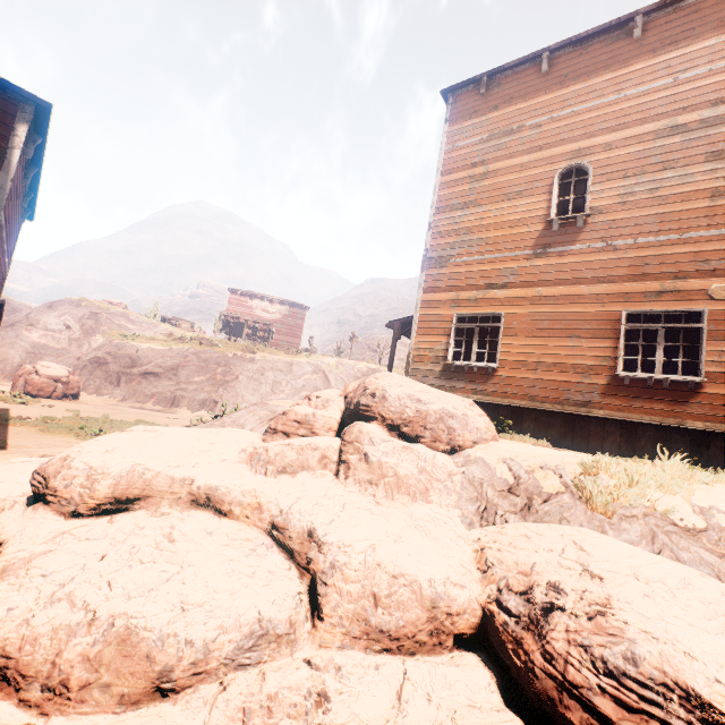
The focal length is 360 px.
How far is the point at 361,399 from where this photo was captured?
5.70 metres

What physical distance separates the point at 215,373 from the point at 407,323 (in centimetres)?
1975

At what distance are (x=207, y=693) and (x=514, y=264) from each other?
406 inches

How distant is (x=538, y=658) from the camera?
2.32 meters

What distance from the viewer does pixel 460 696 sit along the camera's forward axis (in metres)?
2.38

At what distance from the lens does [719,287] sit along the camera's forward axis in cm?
585

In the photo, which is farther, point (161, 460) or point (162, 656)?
point (161, 460)

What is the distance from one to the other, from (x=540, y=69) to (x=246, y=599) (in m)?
14.3

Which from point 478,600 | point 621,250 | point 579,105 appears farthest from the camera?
point 579,105

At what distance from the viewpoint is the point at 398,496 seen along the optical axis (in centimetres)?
415

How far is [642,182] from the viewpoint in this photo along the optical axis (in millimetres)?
8531

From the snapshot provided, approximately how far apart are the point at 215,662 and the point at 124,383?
96.5ft

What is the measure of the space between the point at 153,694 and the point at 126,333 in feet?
125

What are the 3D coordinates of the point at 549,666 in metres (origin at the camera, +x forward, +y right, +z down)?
(2.24, 1.16, 1.88)

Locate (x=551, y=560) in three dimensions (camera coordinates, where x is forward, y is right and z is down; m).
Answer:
(2.96, 1.54, 1.62)

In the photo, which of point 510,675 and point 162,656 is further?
point 510,675

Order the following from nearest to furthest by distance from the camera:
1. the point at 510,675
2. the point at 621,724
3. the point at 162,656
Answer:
the point at 621,724, the point at 162,656, the point at 510,675

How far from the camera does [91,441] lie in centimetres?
411

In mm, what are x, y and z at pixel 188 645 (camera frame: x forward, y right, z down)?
(2320, -1113, 1809)

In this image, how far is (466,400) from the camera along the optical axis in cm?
638

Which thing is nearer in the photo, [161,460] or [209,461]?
[161,460]

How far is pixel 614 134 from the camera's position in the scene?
9.08 metres

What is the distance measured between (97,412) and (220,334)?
24803 millimetres
